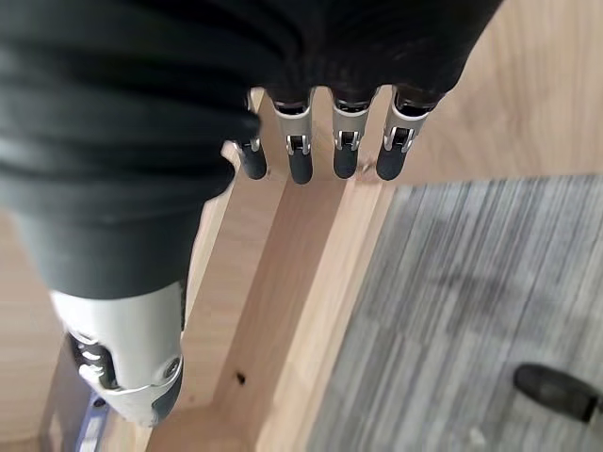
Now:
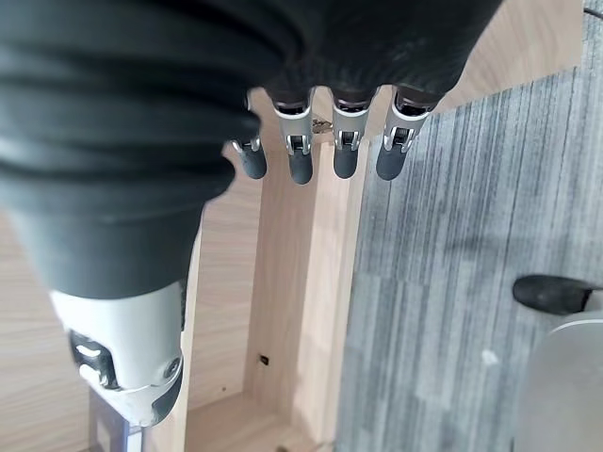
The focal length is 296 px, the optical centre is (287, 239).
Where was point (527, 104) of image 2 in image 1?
[562, 193]
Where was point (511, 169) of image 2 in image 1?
[536, 252]
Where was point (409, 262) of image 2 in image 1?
[412, 317]
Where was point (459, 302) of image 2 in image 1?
[456, 372]
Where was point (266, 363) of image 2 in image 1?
[241, 383]
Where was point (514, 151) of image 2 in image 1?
[543, 234]
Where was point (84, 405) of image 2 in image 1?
[42, 392]
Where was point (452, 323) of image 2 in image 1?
[444, 392]
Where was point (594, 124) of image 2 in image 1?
out of view
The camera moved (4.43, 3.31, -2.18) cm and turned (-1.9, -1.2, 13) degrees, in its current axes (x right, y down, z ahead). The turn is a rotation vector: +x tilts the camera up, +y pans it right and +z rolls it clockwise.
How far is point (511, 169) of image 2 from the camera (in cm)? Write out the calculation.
In image 1: (536, 252)
Lens distortion: small
With the camera's turn undone = (536, 252) rotated by (1.9, 1.2, -13) degrees = (543, 184)
Shift in x = 543 − 511 = 32 px
Pixels from centre = 543 − 287 = 256 px
Depth = (focal length × move right − pixels from centre × move ahead) / shift = (296 × 4.43 − 256 × (-2.18)) / 32 = (1311.28 − (-558.08)) / 32 = 1869.36 / 32 = 58.4 cm
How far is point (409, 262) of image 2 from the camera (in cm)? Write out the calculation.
In image 1: (412, 317)
Lens distortion: small
With the camera's turn undone = (412, 317) rotated by (1.9, 1.2, -13) degrees = (432, 277)
Shift in x = 432 − 409 = 23 px
Pixels from centre = 432 − 287 = 145 px
Depth = (focal length × move right − pixels from centre × move ahead) / shift = (296 × 4.43 − 145 × (-2.18)) / 23 = (1311.28 − (-316.1)) / 23 = 1627.38 / 23 = 70.8 cm
